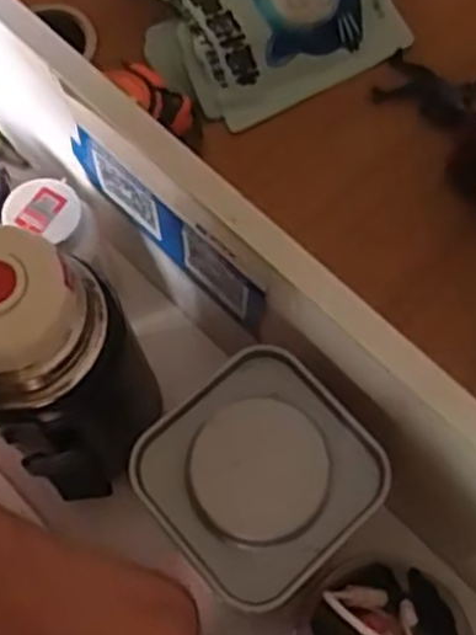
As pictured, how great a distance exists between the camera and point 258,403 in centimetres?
34.1

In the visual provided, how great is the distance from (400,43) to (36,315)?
0.35 meters

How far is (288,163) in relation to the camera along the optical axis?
520 mm

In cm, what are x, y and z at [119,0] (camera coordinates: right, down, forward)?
(-8.1, -21.6, 55.8)

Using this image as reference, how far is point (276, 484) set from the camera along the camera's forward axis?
0.33 metres

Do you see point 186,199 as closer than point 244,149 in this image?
Yes

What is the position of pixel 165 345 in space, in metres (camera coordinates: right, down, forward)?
(-0.043, 0.016, 0.502)

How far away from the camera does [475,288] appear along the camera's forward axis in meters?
0.48

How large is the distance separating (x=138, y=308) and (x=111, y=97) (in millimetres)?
175

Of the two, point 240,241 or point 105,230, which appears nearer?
point 240,241

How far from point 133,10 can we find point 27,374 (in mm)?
320

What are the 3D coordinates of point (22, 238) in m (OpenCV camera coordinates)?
(-0.081, -0.030, 0.318)

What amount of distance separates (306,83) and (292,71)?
0.042 feet

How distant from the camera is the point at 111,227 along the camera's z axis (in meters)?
0.51

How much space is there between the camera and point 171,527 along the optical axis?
0.34 meters

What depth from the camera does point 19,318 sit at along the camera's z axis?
30.5 cm

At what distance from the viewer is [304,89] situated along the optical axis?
1.754 ft

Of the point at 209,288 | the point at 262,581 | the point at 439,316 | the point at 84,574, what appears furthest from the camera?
the point at 439,316

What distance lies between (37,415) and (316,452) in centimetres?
11.3

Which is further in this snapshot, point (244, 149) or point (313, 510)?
point (244, 149)

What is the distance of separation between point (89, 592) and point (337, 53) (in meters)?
0.37

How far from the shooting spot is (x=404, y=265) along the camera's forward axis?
0.49 m

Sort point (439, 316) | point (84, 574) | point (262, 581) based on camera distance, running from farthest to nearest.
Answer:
point (439, 316) → point (262, 581) → point (84, 574)
